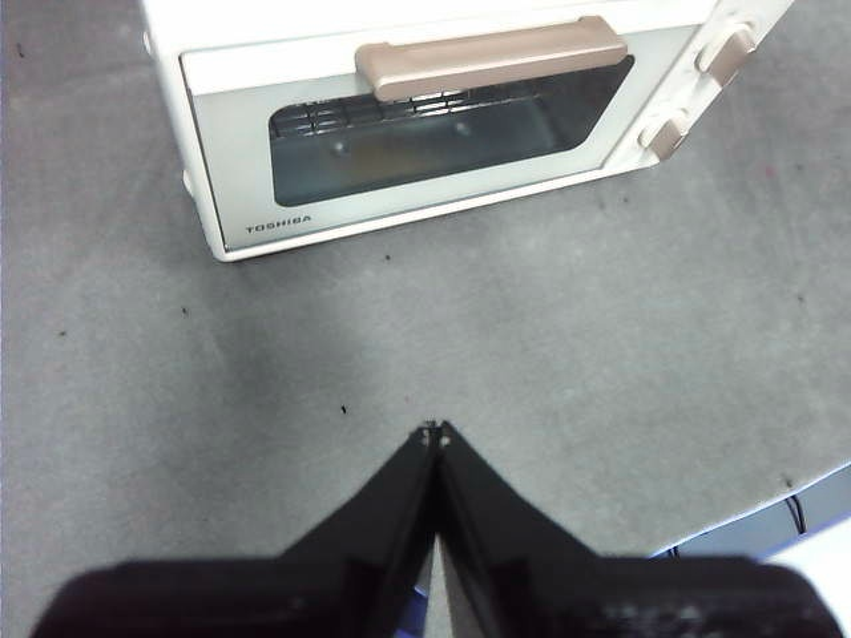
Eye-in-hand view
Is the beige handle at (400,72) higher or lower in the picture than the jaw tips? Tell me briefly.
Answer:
In the picture, the beige handle at (400,72) appears higher than the jaw tips.
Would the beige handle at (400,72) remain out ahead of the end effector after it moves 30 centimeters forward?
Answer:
no
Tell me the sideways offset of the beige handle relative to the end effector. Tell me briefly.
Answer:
About 1.6 centimeters to the left.
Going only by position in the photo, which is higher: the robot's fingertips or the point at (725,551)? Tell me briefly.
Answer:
The robot's fingertips are higher in the photo.
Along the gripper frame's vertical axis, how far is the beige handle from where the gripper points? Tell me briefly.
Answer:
Shift 8.0 centimeters up to line up.
